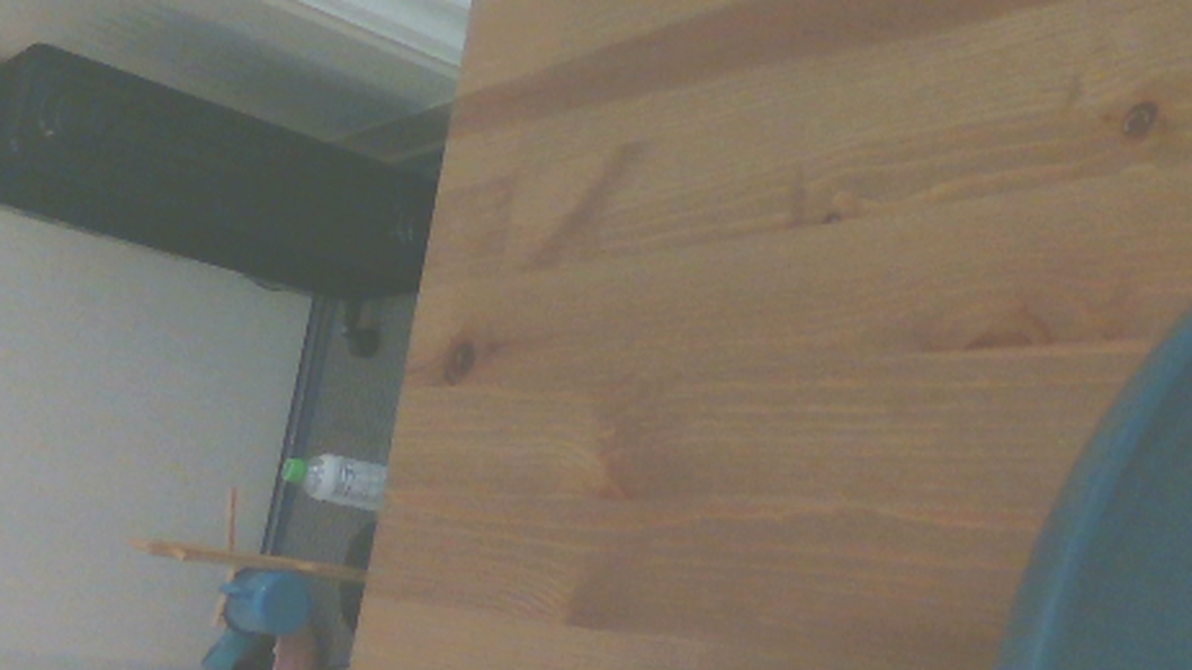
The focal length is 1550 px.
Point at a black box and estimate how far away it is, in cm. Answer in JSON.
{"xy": [189, 173], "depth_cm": 200.1}
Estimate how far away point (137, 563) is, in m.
2.27
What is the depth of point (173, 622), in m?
2.29
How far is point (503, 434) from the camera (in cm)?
63.1
